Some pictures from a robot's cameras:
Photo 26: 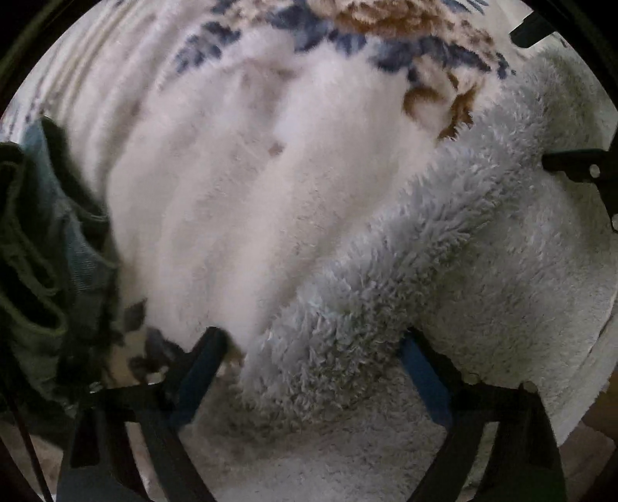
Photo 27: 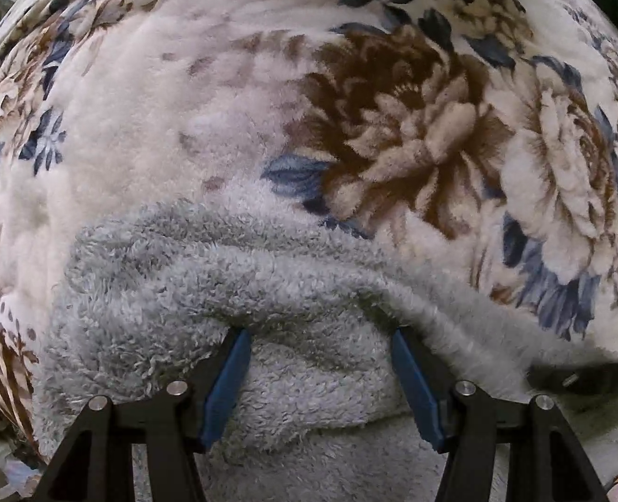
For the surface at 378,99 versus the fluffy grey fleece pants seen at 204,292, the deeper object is the surface at 378,99.
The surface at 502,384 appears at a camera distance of 0.11 metres.
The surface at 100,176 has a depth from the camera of 0.14 metres.
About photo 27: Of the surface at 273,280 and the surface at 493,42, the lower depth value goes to the surface at 273,280.
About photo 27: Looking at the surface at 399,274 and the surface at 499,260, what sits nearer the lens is the surface at 399,274.
